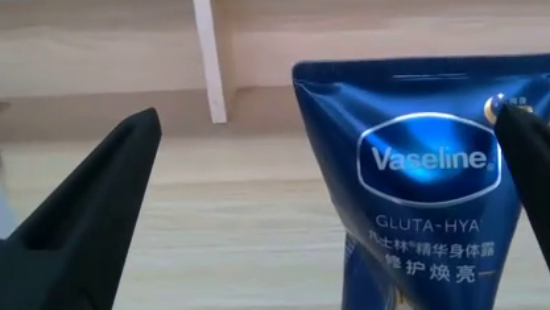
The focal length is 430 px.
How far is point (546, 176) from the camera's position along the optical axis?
0.306 ft

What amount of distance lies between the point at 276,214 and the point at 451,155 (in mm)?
262

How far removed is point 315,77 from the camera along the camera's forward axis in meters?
0.12

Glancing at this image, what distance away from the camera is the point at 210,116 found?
20.54 inches

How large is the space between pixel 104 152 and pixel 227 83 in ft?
1.41

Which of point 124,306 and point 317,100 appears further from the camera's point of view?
point 124,306

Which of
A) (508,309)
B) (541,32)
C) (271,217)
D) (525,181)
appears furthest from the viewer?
(541,32)

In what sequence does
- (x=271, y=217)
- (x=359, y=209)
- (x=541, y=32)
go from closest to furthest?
1. (x=359, y=209)
2. (x=271, y=217)
3. (x=541, y=32)

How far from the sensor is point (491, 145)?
114mm

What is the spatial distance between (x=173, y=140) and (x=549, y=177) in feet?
1.40

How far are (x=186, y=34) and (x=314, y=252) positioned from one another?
35.2cm

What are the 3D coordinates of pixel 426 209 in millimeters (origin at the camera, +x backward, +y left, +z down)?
(-116, -41, 15)

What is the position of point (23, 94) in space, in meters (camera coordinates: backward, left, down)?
(-0.626, 0.356, -0.086)

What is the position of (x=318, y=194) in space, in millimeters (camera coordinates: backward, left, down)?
(-382, -38, 35)

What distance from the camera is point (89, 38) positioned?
1.882 ft

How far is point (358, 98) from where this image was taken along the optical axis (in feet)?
0.38

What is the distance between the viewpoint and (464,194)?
11.4 centimetres

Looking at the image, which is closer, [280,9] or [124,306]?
[124,306]

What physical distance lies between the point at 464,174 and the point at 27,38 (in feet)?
2.05

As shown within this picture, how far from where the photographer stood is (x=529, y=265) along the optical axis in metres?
0.30

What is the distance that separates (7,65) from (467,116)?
2.157ft

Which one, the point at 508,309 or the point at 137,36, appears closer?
the point at 508,309

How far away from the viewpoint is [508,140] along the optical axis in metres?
0.11
